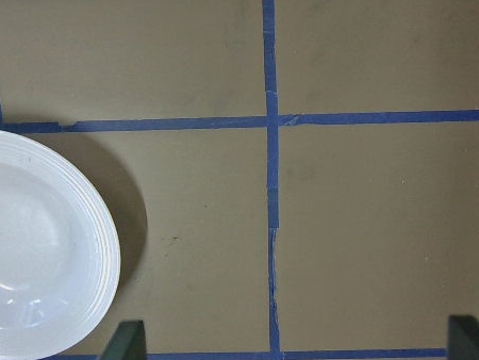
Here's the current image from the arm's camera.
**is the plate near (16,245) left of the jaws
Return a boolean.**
True

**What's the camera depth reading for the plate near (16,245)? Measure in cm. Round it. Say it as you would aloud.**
Forty-six centimetres.

